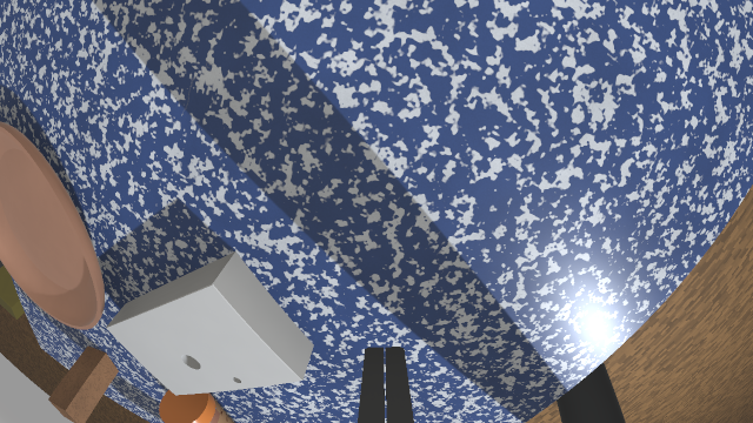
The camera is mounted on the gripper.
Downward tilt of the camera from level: 61 degrees
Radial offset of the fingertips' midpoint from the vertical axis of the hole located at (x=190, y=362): 6.7 inches
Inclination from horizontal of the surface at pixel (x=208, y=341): 0 degrees
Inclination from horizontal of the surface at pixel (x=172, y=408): 90 degrees
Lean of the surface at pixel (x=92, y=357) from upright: 0 degrees
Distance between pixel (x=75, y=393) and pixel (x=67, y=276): 5.2 inches
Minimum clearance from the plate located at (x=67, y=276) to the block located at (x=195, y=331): 0.4 inches
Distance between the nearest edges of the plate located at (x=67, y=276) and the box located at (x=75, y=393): 2.6 inches
